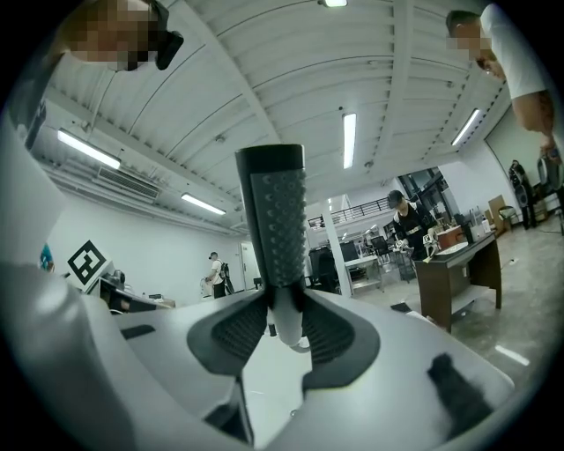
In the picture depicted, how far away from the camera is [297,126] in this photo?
70.27 inches

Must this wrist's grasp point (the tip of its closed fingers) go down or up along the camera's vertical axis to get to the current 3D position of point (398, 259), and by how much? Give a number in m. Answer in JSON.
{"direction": "down", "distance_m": 0.780}

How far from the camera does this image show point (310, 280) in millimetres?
3398

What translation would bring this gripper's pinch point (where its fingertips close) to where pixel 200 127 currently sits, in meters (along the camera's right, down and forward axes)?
(-1.158, -1.408, 1.321)

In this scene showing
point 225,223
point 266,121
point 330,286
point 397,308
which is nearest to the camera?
point 397,308

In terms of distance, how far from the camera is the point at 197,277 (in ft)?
11.142

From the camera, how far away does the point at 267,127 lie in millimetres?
1568

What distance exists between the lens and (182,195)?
2241 mm

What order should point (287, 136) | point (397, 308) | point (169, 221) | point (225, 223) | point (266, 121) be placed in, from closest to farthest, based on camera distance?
point (397, 308) → point (266, 121) → point (287, 136) → point (169, 221) → point (225, 223)

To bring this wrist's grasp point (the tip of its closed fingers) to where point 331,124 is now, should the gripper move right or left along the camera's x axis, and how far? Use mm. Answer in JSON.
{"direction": "right", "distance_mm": 775}

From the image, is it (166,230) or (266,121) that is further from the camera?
(166,230)

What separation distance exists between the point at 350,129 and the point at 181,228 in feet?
15.093

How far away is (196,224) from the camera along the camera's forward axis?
3.476 meters

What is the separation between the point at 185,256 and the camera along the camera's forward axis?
10.645ft

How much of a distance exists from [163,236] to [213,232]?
1805 millimetres

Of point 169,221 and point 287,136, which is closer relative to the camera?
point 287,136

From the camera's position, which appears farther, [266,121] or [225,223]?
[225,223]

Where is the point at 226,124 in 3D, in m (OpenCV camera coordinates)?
(-0.802, -1.398, 1.522)

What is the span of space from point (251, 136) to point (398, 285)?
4118 mm

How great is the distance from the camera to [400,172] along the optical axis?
2941 mm

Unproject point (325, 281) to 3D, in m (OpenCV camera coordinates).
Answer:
(0.954, 1.318, 2.896)

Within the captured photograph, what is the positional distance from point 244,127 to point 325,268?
314.0cm

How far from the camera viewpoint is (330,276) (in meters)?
2.578

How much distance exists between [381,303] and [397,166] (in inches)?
141.19

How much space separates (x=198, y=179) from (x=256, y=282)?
106.34 inches

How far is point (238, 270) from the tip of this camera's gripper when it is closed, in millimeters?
5600

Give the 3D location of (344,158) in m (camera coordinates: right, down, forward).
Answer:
(1.084, -1.198, 2.171)
